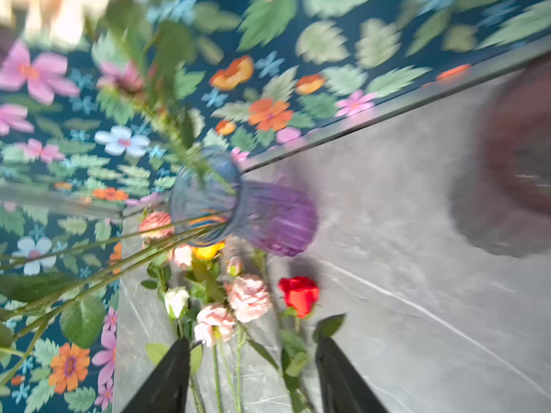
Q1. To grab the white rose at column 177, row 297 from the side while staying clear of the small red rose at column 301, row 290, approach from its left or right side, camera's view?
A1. Left

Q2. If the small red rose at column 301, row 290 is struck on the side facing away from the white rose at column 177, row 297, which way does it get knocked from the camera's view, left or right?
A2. Left

